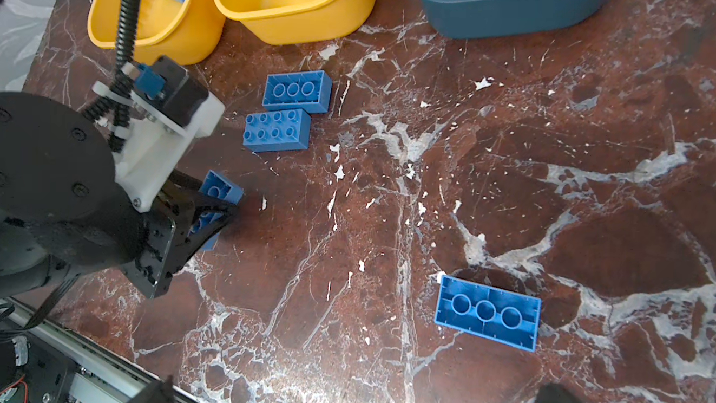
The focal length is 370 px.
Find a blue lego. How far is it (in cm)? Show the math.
Pixel: (277, 131)
Edge pixels: (276, 111), (277, 150)
Size in pixels = sqrt((277 - 276)^2 + (150 - 111)^2) = 39 px
True size ≈ 3.6 cm
Distance = focal length * true size / size in pixels = 370 * 3.6 / 39 = 34.2 cm
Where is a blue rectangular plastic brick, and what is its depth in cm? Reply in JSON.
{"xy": [490, 312], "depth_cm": 25.2}
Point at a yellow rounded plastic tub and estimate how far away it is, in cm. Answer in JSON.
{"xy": [324, 12], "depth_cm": 32.4}
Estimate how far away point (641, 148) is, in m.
0.26
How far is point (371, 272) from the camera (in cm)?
30.6
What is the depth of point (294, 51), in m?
0.39
